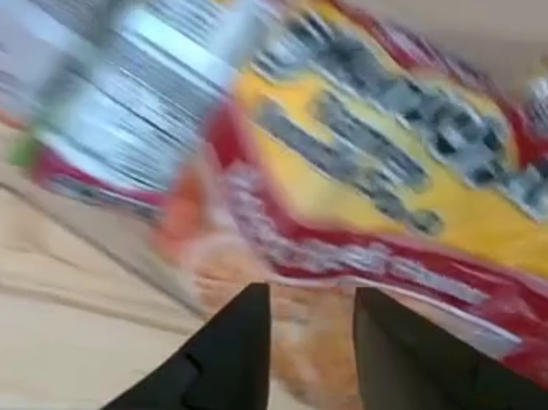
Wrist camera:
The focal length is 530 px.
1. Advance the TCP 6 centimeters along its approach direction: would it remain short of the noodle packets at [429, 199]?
no
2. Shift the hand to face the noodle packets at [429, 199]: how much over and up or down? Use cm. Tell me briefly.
3 centimeters to the right and 1 centimeter up, roughly.
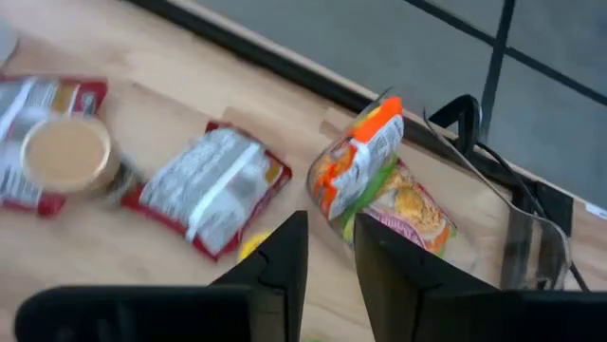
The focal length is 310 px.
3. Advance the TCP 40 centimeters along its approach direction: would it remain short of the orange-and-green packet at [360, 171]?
no
